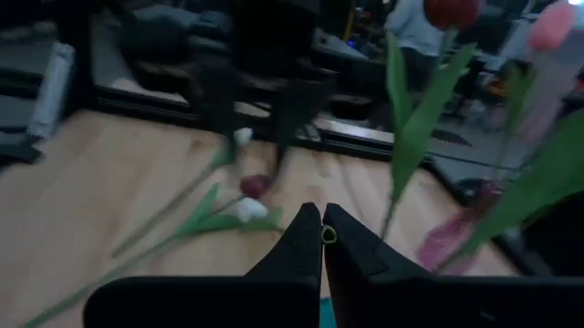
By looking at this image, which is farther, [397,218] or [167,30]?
[397,218]

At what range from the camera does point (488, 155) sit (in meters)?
3.425

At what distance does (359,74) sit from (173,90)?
0.483ft

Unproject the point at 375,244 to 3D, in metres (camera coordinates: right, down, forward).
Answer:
(0.020, 0.020, 0.073)

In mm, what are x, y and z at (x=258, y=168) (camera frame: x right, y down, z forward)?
(-61, 5, 501)

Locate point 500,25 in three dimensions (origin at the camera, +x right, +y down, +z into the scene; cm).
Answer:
(282.3, -191.2, 401.4)

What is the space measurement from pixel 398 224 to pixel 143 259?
1.190 ft

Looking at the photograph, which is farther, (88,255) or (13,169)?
(13,169)

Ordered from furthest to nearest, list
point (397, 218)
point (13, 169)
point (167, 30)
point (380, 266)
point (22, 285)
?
1. point (397, 218)
2. point (13, 169)
3. point (22, 285)
4. point (167, 30)
5. point (380, 266)

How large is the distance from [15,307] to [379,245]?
12.11 inches

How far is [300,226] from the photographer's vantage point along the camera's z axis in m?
0.084

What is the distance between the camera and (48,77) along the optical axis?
17.12 inches

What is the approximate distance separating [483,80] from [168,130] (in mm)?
4817

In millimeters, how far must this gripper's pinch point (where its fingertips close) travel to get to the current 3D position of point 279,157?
104

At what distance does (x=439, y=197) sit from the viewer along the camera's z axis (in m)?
0.586

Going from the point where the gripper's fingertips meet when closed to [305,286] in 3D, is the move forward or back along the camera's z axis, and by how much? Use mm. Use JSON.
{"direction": "back", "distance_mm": 75}

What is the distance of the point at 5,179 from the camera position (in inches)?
13.29

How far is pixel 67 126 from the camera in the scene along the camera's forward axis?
1.493 ft

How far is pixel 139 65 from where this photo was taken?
0.200m

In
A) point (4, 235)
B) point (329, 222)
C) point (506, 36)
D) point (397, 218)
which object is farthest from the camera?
point (506, 36)

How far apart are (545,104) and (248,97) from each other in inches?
203.50

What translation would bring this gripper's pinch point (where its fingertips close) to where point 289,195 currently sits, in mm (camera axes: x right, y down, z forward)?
(-18, 29, 351)

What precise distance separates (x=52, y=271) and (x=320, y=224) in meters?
0.300

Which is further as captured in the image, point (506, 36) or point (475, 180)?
point (506, 36)

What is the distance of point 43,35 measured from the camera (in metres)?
2.833

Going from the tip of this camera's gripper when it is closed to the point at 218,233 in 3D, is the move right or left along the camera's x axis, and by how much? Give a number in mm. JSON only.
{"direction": "left", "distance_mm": 102}

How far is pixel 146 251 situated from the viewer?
0.309m
